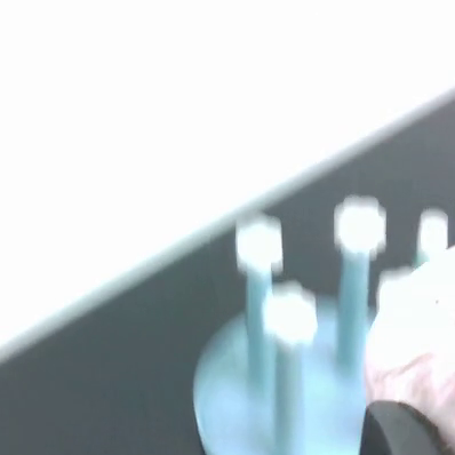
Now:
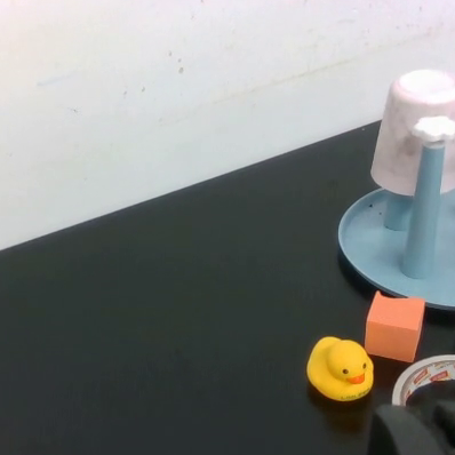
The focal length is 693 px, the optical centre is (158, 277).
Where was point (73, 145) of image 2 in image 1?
out of view
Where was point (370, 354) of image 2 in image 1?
out of view
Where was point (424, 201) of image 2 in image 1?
[289, 396]
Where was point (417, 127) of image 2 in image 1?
[271, 321]
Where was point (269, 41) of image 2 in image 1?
[92, 177]
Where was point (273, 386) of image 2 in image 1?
out of view
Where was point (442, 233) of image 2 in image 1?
[312, 397]
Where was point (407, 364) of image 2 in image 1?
out of view
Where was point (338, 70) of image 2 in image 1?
[178, 192]
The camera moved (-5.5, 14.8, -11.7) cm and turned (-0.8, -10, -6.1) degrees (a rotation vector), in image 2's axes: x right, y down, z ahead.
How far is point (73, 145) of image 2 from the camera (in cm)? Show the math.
Same point in image 1: out of view, so can't triangulate
Estimated depth ≈ 68.3 cm
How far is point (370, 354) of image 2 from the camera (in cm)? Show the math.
Same point in image 1: out of view, so can't triangulate
Estimated depth ≈ 54.6 cm
